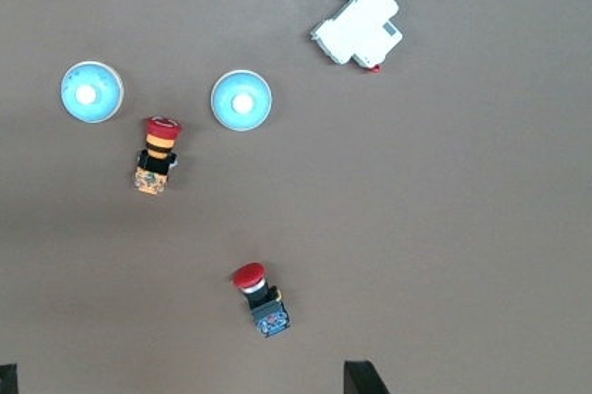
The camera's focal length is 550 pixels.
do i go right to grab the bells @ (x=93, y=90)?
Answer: No.
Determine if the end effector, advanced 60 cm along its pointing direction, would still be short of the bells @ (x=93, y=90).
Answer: No.
